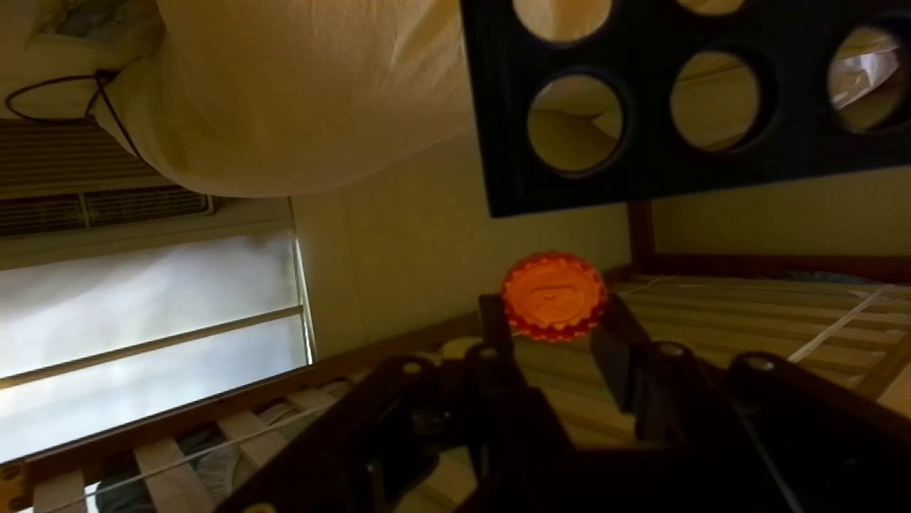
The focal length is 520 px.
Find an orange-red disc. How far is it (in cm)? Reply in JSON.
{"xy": [555, 293], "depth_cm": 15.0}
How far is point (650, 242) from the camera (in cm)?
200.6
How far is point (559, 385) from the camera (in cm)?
104.4
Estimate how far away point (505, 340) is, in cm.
13.3
